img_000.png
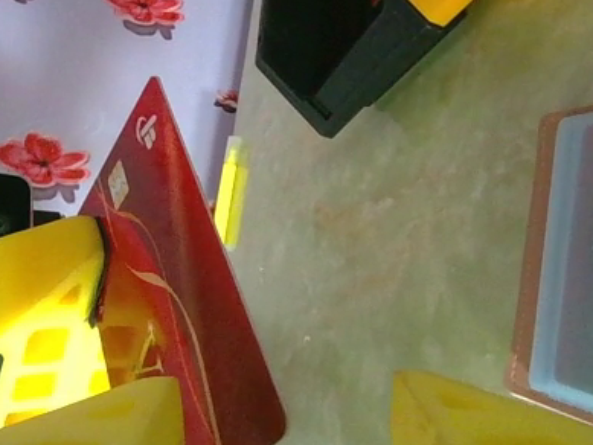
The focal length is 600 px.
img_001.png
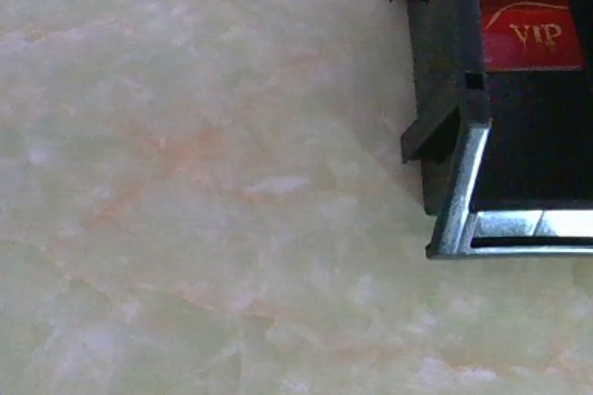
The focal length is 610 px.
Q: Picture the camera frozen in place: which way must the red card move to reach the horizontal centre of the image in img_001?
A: left
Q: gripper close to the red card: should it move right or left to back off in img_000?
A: right
